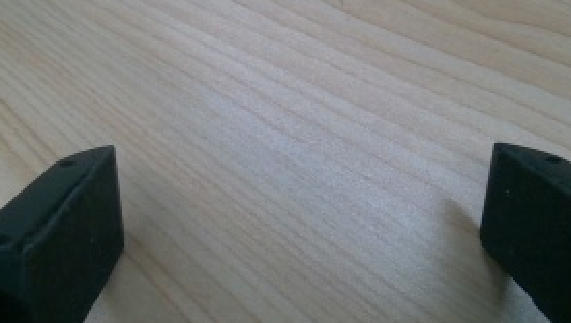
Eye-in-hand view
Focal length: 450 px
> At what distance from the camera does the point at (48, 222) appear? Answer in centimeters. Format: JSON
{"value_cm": 6.1}
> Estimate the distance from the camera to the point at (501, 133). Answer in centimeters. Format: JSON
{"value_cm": 11.7}
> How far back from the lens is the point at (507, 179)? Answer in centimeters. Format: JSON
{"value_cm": 8.2}
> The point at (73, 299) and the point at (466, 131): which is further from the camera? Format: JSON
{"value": "point at (466, 131)"}
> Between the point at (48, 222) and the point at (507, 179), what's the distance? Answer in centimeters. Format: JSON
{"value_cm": 7.5}
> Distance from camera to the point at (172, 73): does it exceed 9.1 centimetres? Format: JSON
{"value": true}
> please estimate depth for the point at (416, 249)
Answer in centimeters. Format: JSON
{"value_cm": 10.3}
